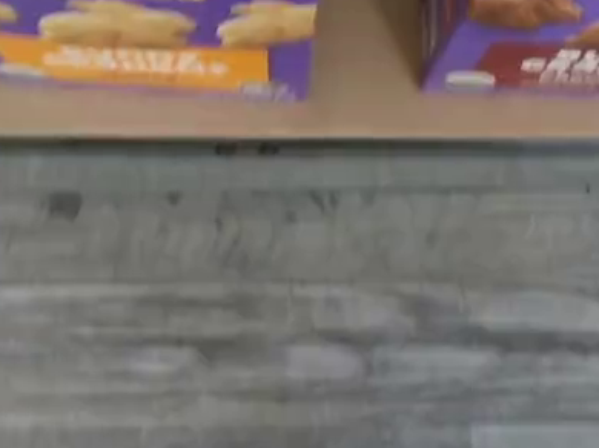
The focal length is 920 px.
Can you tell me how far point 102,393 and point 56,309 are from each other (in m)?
0.049

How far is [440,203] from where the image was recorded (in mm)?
490

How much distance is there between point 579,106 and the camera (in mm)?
425

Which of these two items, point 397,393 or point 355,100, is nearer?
point 355,100

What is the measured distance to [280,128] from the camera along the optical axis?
424mm

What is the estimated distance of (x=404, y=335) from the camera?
481 millimetres

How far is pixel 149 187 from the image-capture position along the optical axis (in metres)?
0.486

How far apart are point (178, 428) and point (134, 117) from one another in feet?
0.531

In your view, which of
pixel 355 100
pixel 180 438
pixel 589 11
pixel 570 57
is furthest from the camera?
pixel 180 438

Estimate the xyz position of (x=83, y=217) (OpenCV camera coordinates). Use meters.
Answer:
(-0.112, -0.004, 0.483)

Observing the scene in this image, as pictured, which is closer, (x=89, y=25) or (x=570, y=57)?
(x=89, y=25)

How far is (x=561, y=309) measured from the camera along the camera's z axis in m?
0.484

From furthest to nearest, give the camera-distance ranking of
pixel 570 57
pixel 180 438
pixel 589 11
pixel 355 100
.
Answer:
pixel 180 438 > pixel 355 100 > pixel 570 57 > pixel 589 11

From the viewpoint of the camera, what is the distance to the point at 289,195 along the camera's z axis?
488 mm

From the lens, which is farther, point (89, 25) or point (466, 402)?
point (466, 402)

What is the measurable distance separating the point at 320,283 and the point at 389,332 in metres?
0.044

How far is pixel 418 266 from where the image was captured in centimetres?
48.5

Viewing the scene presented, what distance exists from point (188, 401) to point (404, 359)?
0.374 feet

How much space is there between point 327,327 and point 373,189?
0.077 meters

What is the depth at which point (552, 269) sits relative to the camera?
487mm

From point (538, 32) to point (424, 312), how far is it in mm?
190

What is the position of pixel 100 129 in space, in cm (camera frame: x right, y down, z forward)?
(-9.0, -4.3, 42.1)

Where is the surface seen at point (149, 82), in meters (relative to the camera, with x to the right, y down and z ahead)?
(-0.064, -0.061, 0.397)
